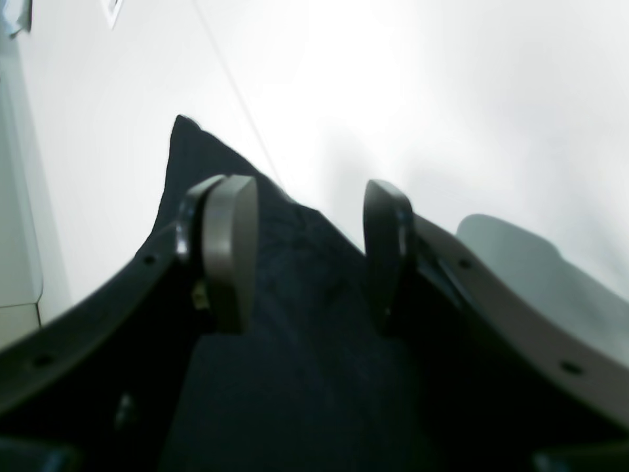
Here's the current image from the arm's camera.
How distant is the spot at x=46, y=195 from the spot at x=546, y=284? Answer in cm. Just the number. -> 69.9
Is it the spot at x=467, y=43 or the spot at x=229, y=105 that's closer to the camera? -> spot at x=467, y=43
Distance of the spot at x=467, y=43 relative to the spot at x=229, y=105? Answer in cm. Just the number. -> 16.2
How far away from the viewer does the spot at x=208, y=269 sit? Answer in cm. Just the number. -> 8.4
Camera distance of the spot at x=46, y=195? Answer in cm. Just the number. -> 58.1
